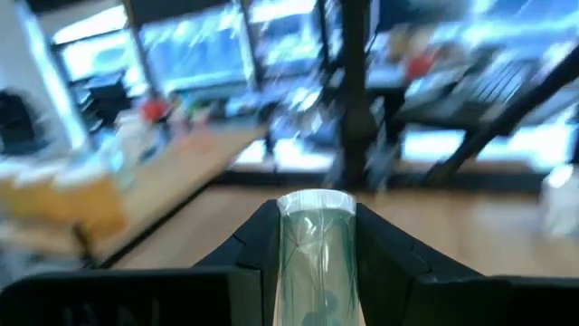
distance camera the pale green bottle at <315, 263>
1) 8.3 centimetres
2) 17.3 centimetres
1)

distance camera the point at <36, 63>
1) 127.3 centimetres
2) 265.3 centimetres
2)

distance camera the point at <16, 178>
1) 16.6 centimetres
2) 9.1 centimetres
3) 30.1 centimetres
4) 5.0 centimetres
3)

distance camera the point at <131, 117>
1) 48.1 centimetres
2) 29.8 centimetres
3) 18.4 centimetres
1)

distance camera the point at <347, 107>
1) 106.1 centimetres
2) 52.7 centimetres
2)

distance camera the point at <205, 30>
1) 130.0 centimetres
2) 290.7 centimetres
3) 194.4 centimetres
2)

